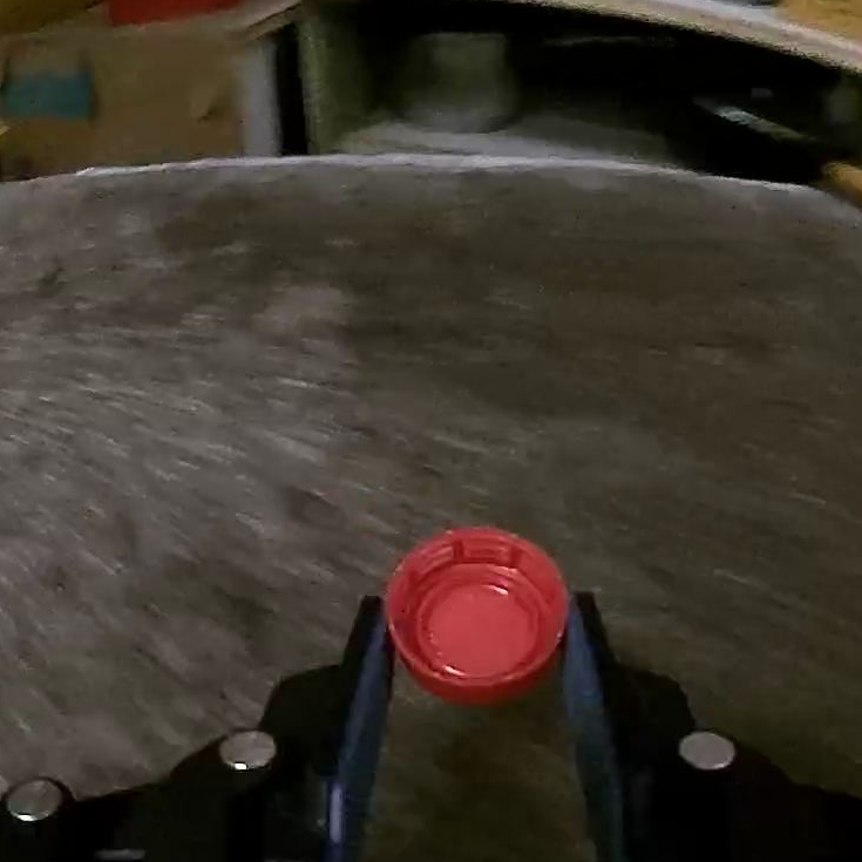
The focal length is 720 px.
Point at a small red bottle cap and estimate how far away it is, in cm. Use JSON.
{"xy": [473, 601], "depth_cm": 12.5}
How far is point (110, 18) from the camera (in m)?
0.619
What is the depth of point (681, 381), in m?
0.250
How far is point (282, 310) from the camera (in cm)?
27.5
